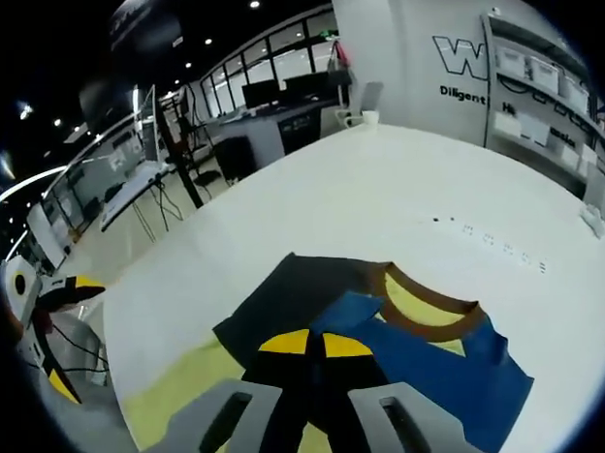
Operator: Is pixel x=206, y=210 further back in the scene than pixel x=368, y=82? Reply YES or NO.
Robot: NO
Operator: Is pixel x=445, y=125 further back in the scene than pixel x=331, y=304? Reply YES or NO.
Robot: YES
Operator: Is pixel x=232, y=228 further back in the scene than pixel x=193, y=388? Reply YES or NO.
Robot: YES
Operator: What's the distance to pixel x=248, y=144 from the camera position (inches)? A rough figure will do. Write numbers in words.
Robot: ninety-one inches
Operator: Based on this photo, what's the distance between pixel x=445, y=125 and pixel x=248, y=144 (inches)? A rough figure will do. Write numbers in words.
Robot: ninety-two inches
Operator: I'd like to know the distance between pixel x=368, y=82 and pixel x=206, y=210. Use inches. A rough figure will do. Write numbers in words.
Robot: eighty-three inches
